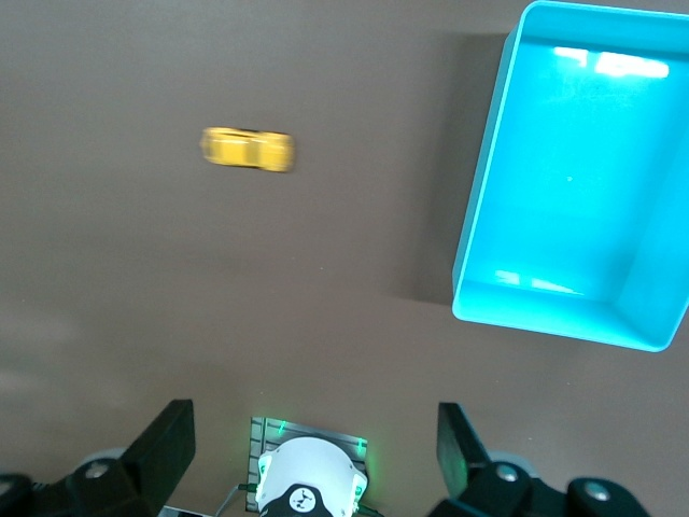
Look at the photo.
The span of the yellow beetle car along its longest direction is 12.6 cm.
The breadth of the yellow beetle car is about 4.5 cm.
